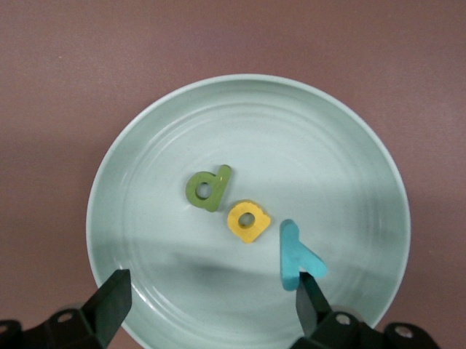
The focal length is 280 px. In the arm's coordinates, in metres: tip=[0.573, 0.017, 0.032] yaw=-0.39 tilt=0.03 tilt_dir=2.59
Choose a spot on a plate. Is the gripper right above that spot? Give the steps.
Plate: pixel (303, 156)
Where the gripper would land: (220, 254)
Offset right in the picture ≈ 0.056 m
Offset up in the picture ≈ 0.069 m
Picture right, in the arm's axes = (cos(yaw), sin(yaw)) = (cos(-0.39), sin(-0.39)) = (0.925, -0.380)
Picture up, in the arm's axes = (-sin(yaw), cos(yaw)) = (0.380, 0.925)
Move = offset right × picture right + offset up × picture up = 0.056 × (0.925, -0.380) + 0.069 × (0.380, 0.925) = (0.078, 0.043) m
Target = tip + move = (0.573, 0.017) + (0.078, 0.043) = (0.651, 0.060) m
Distance to move = √(0.078² + 0.043²) = 0.089 m
Lined up (within 0.02 m)? 0.089 ≥ 0.02, so no
